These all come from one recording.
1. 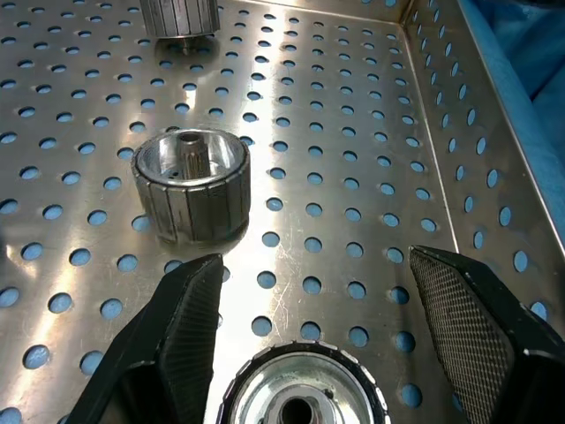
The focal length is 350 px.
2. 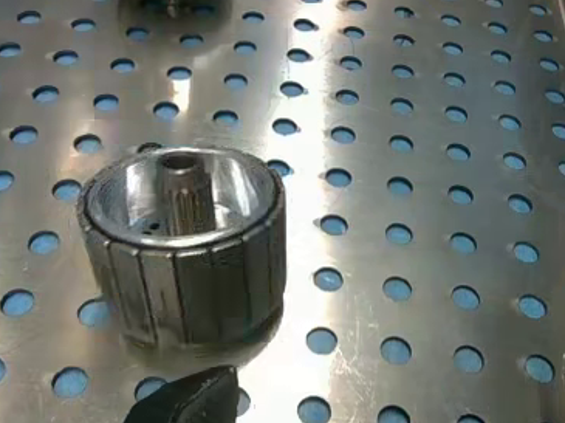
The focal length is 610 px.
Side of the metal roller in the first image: left.
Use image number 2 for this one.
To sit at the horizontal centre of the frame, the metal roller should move right.
